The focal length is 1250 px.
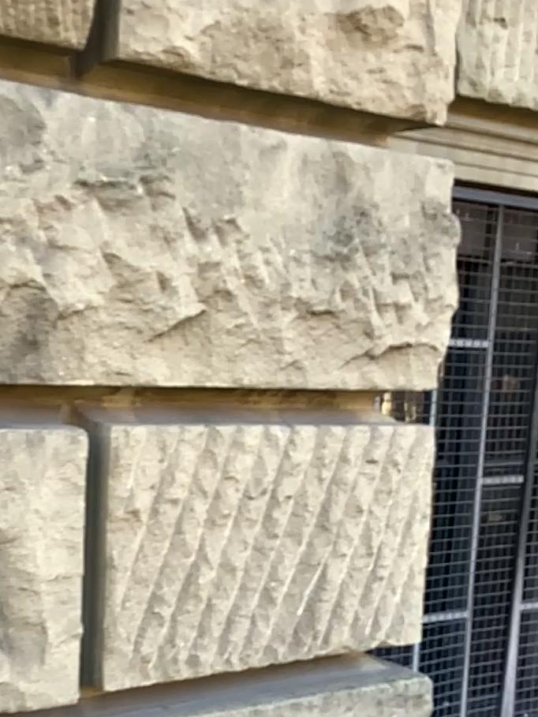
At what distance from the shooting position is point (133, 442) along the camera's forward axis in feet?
6.74

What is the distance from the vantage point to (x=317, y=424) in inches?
89.6

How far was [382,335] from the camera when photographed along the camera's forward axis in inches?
91.4

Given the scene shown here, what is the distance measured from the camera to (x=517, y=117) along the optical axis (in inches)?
122

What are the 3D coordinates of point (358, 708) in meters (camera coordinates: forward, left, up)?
(2.32, -0.17, -0.66)

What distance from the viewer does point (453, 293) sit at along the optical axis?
121 inches

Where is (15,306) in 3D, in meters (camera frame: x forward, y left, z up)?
(1.86, 0.38, 0.08)

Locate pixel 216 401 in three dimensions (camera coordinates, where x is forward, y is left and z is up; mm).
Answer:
(2167, 91, -74)

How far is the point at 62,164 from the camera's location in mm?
1898

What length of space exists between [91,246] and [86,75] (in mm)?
302

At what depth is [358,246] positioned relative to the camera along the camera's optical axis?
227 centimetres

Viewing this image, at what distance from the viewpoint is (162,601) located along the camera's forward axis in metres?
2.10

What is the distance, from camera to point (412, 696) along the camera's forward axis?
242cm
